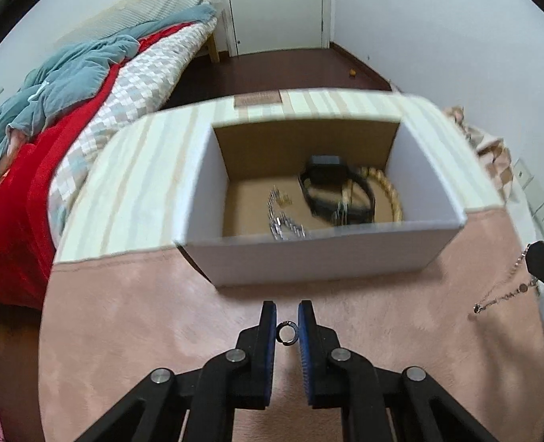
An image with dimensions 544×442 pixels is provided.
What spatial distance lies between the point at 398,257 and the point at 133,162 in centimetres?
34.1

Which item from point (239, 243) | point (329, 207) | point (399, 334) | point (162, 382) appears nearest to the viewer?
point (162, 382)

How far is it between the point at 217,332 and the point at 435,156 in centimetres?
32.7

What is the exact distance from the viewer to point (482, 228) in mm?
198

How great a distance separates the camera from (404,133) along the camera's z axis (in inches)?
7.49

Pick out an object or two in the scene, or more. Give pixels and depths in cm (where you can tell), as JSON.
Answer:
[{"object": "black band", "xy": [335, 188]}, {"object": "small dark ring", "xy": [287, 333]}, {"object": "gold rope chain", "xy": [393, 196]}, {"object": "white box", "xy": [323, 258], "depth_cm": 15.3}, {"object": "pink-covered table", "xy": [124, 332], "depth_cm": 17.1}, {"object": "silver chain", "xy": [283, 220]}]

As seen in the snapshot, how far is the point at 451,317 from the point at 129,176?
395 millimetres

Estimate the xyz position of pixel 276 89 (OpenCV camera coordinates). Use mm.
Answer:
(16, -808, 1345)

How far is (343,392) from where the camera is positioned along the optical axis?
6.1 centimetres

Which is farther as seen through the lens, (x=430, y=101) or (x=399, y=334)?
(x=430, y=101)

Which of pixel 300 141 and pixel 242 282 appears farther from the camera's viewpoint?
pixel 300 141

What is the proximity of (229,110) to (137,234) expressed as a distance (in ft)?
0.763

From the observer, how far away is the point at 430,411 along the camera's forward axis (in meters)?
0.040

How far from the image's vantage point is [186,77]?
168.7 cm

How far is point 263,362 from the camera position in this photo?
7.7cm

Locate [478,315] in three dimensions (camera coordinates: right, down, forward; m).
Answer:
(0.185, 0.081, 0.148)

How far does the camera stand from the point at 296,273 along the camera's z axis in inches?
6.80

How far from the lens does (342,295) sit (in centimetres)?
17.7
